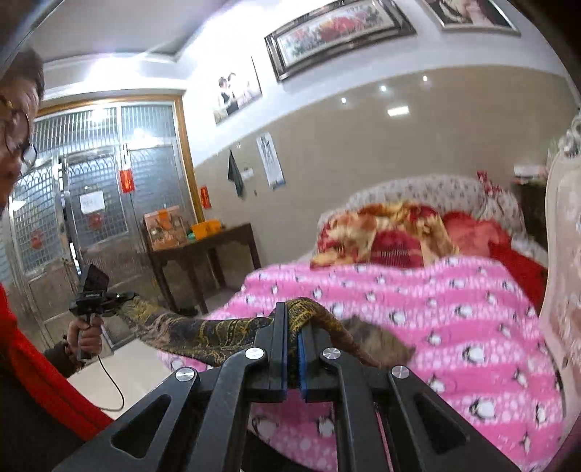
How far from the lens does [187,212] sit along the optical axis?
2.680 metres

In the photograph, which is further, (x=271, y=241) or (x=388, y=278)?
(x=271, y=241)

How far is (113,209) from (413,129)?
113.87 inches

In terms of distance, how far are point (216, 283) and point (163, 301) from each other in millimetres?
816

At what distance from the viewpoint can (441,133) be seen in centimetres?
106.8

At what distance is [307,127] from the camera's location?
164.5cm

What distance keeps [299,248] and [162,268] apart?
1540mm

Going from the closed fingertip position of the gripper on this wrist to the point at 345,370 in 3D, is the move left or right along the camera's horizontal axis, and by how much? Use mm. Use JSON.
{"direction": "right", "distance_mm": 19}

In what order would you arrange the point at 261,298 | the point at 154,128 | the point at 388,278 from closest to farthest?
the point at 388,278
the point at 261,298
the point at 154,128

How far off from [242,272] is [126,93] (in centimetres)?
283.6

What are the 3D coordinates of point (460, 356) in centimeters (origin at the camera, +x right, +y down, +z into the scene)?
(35.1, 21.6, 30.9)

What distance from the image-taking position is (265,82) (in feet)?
5.573

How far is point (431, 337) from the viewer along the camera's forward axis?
1.360ft

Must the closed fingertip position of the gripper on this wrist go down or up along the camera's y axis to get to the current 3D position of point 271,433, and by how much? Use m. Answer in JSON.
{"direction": "down", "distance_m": 0.286}

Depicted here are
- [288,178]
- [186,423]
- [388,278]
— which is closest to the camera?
[186,423]

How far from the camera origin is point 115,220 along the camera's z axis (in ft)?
6.243

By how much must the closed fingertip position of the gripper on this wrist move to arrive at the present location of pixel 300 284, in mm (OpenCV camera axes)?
(48, 92, 687)

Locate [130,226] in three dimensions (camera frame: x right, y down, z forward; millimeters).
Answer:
(-1772, -262, 2056)

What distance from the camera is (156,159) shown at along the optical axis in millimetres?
2292

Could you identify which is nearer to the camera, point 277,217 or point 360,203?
point 360,203

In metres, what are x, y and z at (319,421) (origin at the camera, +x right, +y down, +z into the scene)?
(0.056, 0.300, 0.301)

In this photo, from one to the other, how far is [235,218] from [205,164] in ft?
2.764

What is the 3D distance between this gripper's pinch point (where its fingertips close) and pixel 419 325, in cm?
50.9

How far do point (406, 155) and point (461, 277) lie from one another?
1.086 meters

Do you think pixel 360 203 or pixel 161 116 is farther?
pixel 161 116

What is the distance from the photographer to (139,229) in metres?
2.144

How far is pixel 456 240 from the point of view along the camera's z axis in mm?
864
